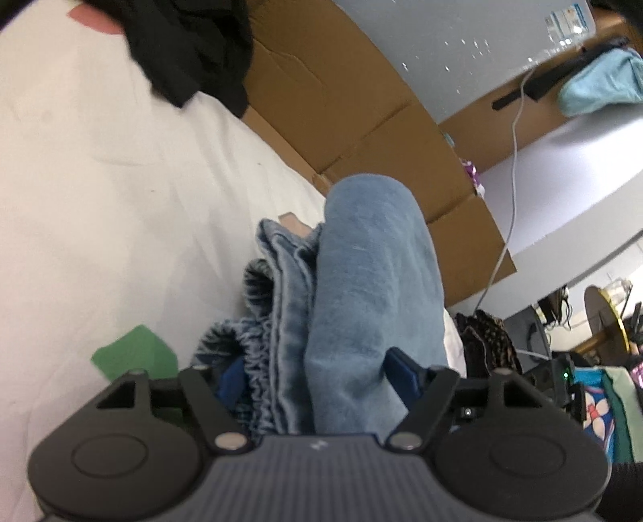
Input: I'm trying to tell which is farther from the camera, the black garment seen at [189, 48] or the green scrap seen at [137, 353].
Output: the black garment
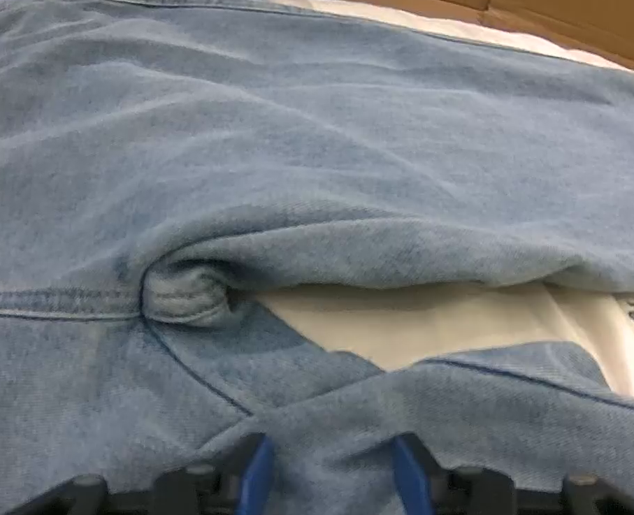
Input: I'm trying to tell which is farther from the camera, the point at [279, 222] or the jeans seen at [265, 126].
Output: the jeans seen at [265, 126]
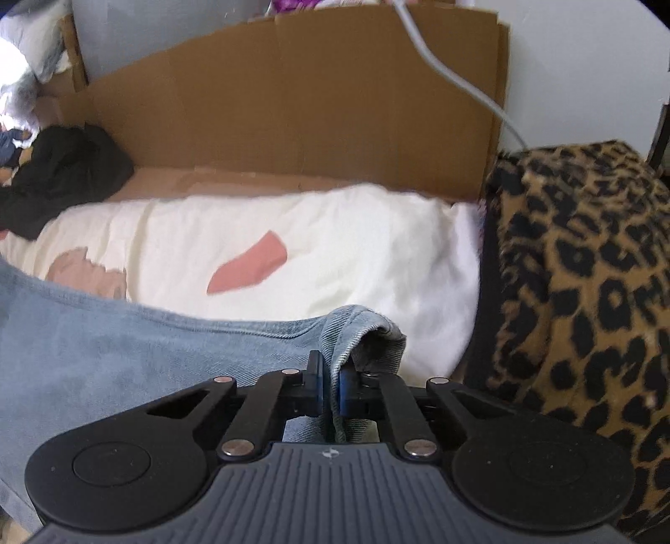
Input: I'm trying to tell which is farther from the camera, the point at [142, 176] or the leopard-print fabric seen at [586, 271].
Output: the point at [142, 176]
